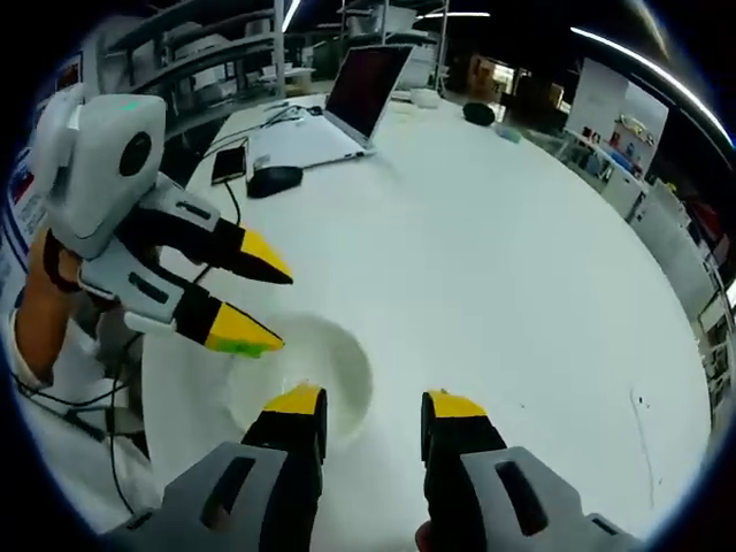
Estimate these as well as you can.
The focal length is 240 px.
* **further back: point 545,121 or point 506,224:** Point 545,121.
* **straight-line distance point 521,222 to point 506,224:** 4.0 cm.
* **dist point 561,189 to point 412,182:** 45.1 cm.
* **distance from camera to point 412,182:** 39.6 cm.
